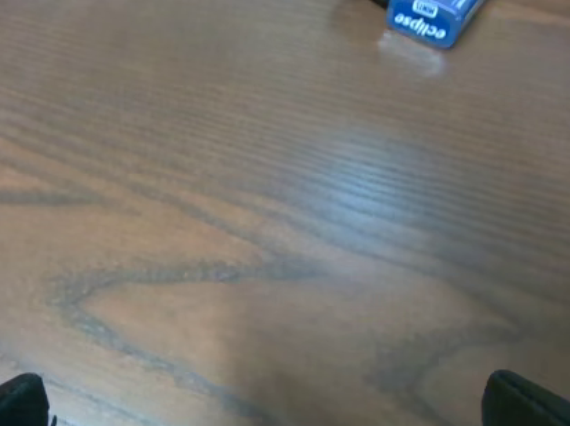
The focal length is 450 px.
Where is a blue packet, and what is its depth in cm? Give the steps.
Pixel: (429, 18)
Opposite edges: (387, 22), (467, 22)
Size in the image = 467 - 387 = 80 px
Physical size ≈ 4.2 cm
Distance from the camera = focal length × physical size / size in the image = 450 × 4.2 / 80 = 23.6 cm
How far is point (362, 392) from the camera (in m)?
0.170
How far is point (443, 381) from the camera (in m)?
0.170
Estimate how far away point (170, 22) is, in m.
0.261
